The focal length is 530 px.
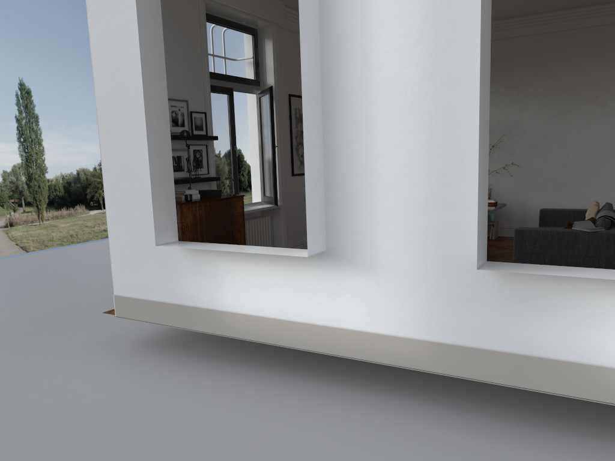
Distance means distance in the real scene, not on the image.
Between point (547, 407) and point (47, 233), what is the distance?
775 cm

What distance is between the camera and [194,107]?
22.2 feet

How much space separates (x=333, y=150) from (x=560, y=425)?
269 centimetres

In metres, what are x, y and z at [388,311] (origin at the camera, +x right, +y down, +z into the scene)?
(0.63, 0.54, 4.17)

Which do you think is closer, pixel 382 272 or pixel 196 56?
pixel 382 272

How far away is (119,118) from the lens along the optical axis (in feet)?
17.5

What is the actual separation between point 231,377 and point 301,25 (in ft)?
10.4

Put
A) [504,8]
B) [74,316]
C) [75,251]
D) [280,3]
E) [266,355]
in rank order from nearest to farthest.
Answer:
[266,355]
[74,316]
[280,3]
[504,8]
[75,251]

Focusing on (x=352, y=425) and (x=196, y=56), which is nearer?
(x=352, y=425)

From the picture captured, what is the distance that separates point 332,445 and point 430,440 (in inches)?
27.9

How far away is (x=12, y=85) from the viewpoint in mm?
8086

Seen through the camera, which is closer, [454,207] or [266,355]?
[454,207]

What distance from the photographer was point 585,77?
918cm

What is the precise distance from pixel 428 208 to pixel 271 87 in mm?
4509

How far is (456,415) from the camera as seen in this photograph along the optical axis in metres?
4.19

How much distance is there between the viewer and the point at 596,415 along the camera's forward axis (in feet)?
13.5

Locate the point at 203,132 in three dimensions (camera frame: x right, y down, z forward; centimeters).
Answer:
(-134, -141, 687)

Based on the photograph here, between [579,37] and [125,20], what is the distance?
7715 mm

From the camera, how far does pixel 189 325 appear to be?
529 centimetres

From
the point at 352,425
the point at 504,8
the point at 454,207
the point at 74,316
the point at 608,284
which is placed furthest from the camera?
the point at 504,8

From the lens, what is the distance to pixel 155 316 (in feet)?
18.1

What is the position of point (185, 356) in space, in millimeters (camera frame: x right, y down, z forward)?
(-1288, 1216, 5638)

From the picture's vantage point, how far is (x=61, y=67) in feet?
28.8
